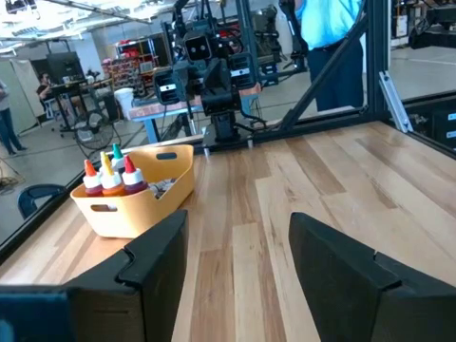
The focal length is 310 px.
Moving straight along its axis, the tool tip reaches the level of the white cap at (133, 179) after 32 centimeters.
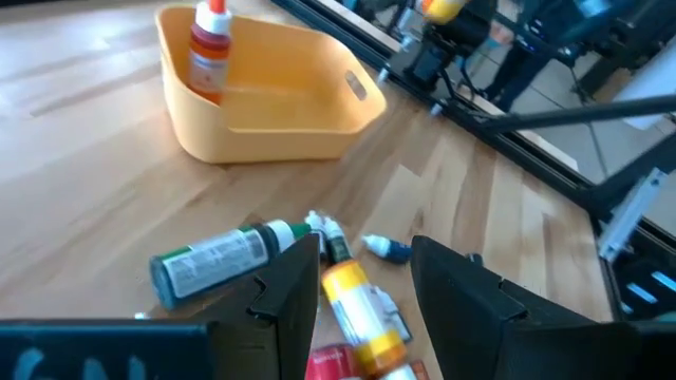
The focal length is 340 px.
Moving straight along its axis, the tool tip reaches the level of the red-capped bottle at (209, 31) after 23 centimeters.
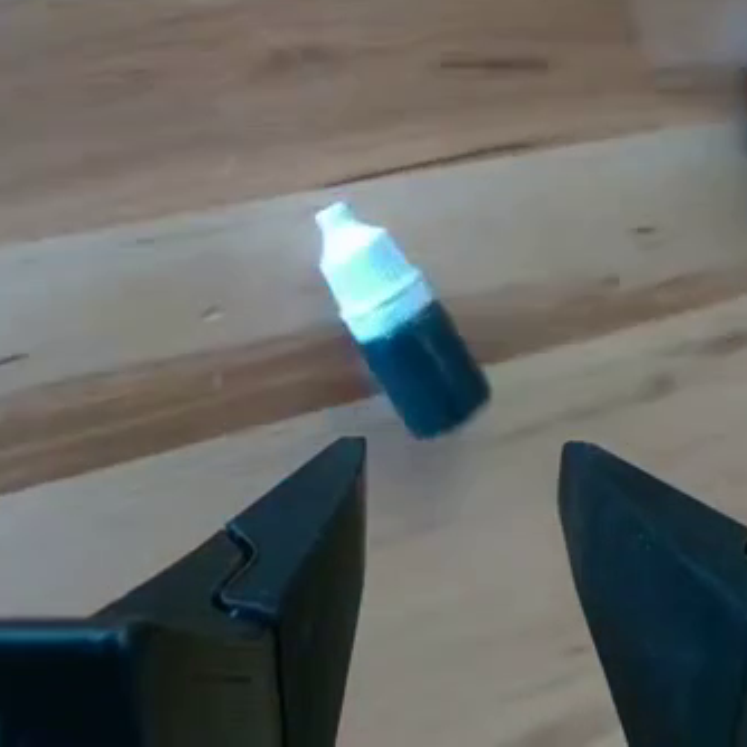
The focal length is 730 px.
Moving straight along its axis, the tool tip reaches the level of the dark food coloring bottle at (428, 370) after 4 centimeters.
